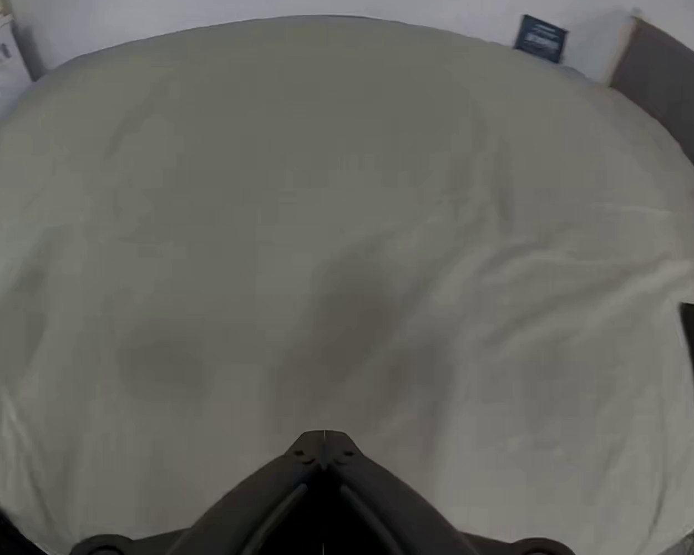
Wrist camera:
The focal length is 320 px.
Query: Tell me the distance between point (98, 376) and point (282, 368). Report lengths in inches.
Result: It's about 5in.
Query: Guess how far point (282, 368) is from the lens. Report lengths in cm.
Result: That's 19cm.
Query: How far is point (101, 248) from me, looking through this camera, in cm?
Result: I'd estimate 23cm.
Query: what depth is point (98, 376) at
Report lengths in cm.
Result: That's 17cm.
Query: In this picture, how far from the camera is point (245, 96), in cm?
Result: 36cm or so.
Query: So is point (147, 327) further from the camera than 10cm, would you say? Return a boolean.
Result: true
